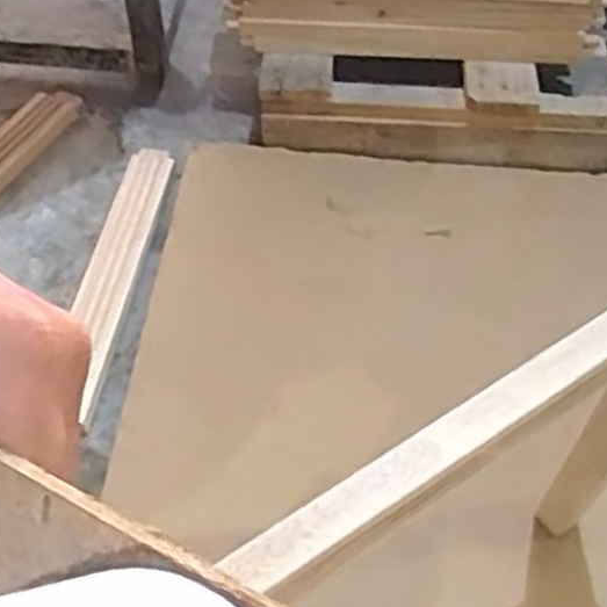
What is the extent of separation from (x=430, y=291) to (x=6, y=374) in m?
0.904

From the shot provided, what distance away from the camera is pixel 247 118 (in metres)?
1.257

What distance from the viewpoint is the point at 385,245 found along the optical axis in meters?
1.120

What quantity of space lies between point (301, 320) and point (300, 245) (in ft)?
0.322

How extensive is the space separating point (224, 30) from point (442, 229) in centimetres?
51.1

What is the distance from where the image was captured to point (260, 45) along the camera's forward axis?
119.3cm

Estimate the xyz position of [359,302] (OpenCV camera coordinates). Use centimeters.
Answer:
(6.8, -0.3, 110.0)

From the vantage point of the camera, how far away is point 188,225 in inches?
46.01

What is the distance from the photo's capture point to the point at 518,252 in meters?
1.120

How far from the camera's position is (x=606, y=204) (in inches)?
45.45

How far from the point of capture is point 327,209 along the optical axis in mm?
1151

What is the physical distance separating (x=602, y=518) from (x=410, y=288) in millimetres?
336

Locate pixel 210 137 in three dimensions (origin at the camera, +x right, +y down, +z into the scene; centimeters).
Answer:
(-12.5, -22.9, 125.6)

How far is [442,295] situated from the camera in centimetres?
107.9

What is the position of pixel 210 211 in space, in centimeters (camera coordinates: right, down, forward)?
(-11.6, -11.9, 117.6)

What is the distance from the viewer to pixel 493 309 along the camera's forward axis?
1.064 m

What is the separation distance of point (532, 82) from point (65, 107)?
0.637 meters
